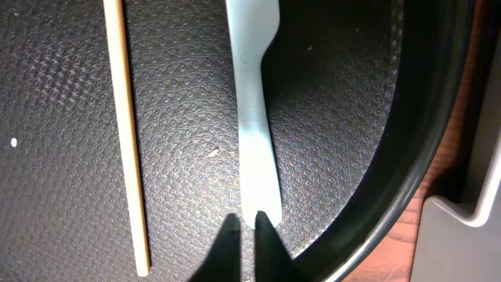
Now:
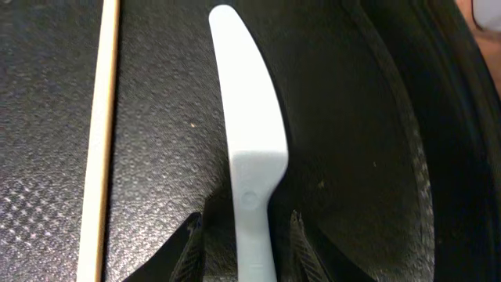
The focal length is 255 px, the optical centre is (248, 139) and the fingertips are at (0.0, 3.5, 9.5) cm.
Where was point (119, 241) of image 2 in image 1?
[145, 97]
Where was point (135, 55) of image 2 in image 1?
out of view
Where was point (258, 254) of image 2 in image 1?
[253, 101]
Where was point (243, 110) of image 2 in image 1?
out of view
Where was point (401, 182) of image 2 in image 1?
[376, 45]
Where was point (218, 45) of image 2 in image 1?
out of view
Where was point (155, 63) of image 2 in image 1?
out of view
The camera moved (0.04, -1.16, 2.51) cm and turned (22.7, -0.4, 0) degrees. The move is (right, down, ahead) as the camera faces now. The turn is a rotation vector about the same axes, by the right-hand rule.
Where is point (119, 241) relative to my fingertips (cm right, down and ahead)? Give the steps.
Match in image 1: (145, 97)
Lens distortion: small
Without the rotation = (145, 97) rotated by (-22.7, 0.4, 0) degrees = (146, 199)
Parallax in y = 199 - 241 = -42 px
Pixels from centre = 199 - 139 = 60 px
Depth = (focal length * move down - pixels from centre * move ahead) / parallax = (255 * (-1.16) - 60 * 2.51) / (-42) = (-295.8 - 150.6) / (-42) = -446.4 / (-42) = 10.6 cm
Right of the camera = (x - centre x) * depth / focal length = (119 - 248) * 10.6 / 255 = -5.4 cm
Down from the camera = (y - centre y) * depth / focal length = (241 - 139) * 10.6 / 255 = 4.2 cm
From the fingertips = (right, down, depth) - fingertips = (-5.4, 4.2, 10.6) - (0.0, 3.5, 9.5) = (-5.4, 0.7, 1.1) cm
Between the fingers? no
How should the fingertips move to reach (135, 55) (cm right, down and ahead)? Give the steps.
Match in image 1: out of view, so can't triangulate
Depth ≈ 10.9 cm
Right of the camera = (x - centre x) * depth / focal length = (135 - 248) * 10.9 / 255 = -4.8 cm
Down from the camera = (y - centre y) * depth / focal length = (55 - 139) * 10.9 / 255 = -3.6 cm
From the fingertips = (right, down, depth) - fingertips = (-4.8, -3.6, 10.9) - (0.0, 3.5, 9.5) = (-4.8, -7.1, 1.4) cm
Between the fingers? no
